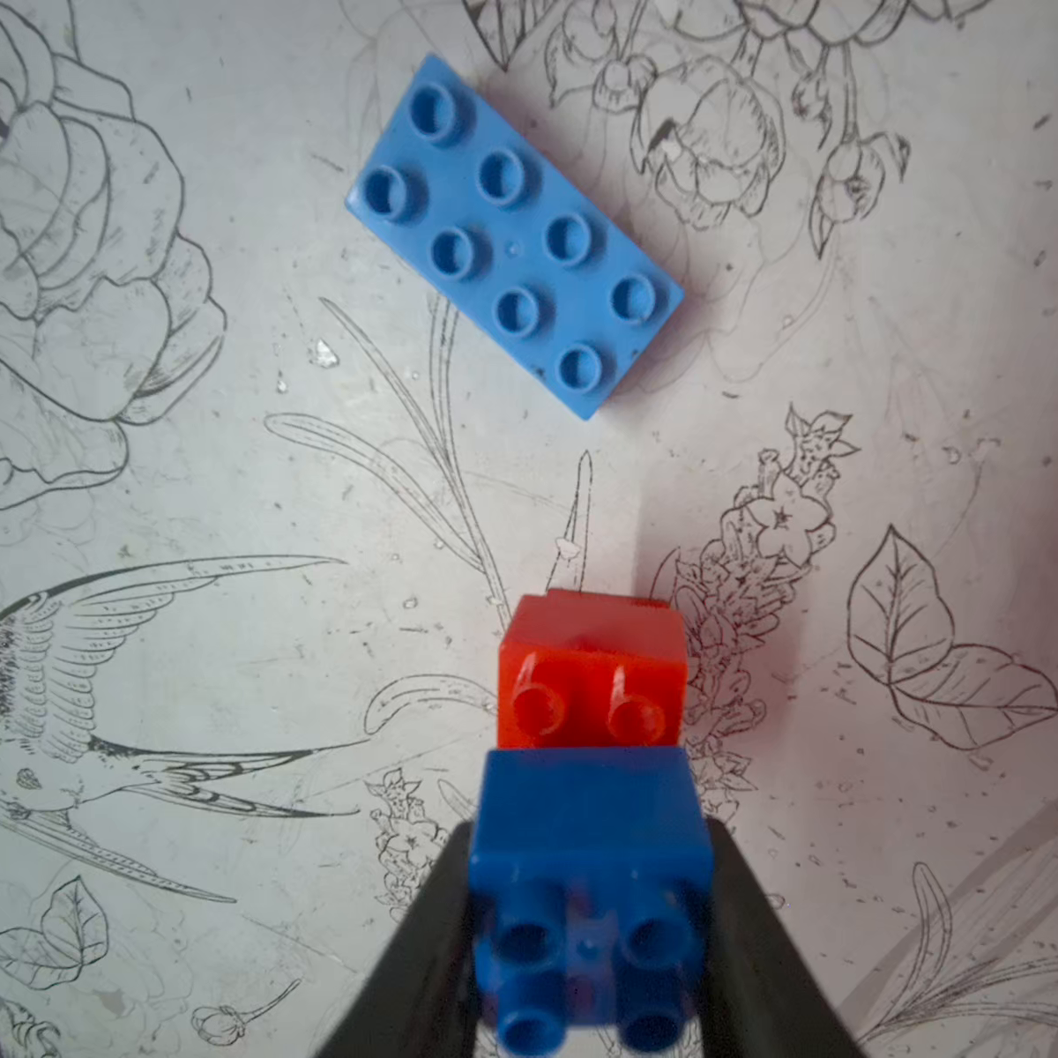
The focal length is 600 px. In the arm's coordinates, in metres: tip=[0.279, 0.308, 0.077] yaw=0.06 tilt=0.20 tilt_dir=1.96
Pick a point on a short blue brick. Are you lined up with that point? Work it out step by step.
Short blue brick: at (589, 824)
Where the gripper would land: (590, 858)
Offset right in the image ≈ 0.000 m
Offset up in the image ≈ 0.015 m
Image right, in the arm's axes = (cos(yaw), sin(yaw)) = (cos(0.06), sin(0.06)) = (0.998, 0.060)
Image up, in the arm's axes = (-sin(yaw), cos(yaw)) = (-0.060, 0.998)
Move = offset right × image right + offset up × image up = 0.000 × (0.998, 0.060) + 0.015 × (-0.060, 0.998) = (-0.001, 0.015) m
New position = tip + move = (0.279, 0.308) + (-0.001, 0.015) = (0.278, 0.323) m
Distance to move = √((-0.001)² + 0.015²) = 0.015 m
Lined up (within 0.02 m)? 0.015 < 0.02, so yes
